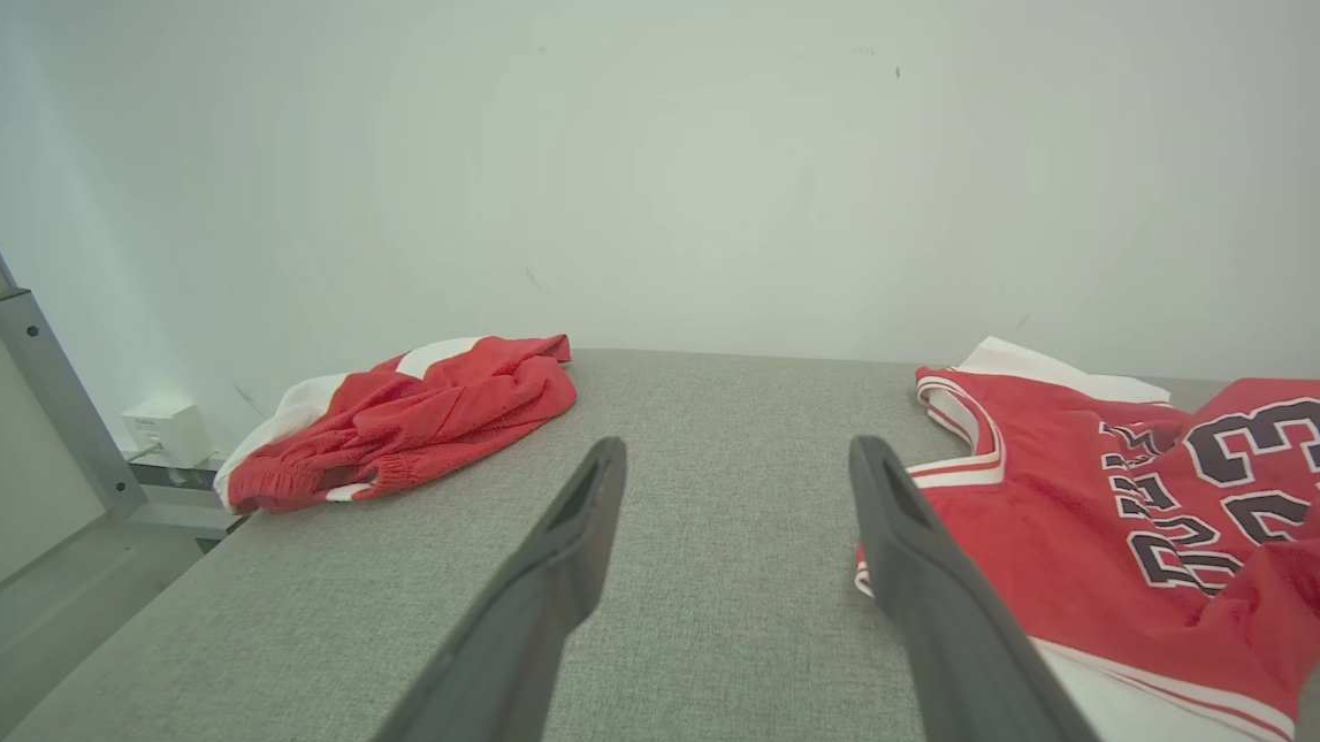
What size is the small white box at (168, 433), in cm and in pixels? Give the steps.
Actual span: about 10.0 cm
Edge pixels: (153, 401), (184, 467)
Apparent span = sqrt((184 - 153)^2 + (467 - 401)^2) = 73 px
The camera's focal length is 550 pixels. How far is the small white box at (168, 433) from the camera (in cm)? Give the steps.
Depth = focal length * actual span / apparent span = 550 * 10.0 / 73 = 75.3 cm
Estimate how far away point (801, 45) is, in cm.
53.3
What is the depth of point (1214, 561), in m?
0.252
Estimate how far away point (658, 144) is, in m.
0.579
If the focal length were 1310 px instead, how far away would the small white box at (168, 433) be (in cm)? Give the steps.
Depth = focal length * actual span / apparent span = 1310 * 10.0 / 73 = 179.5 cm
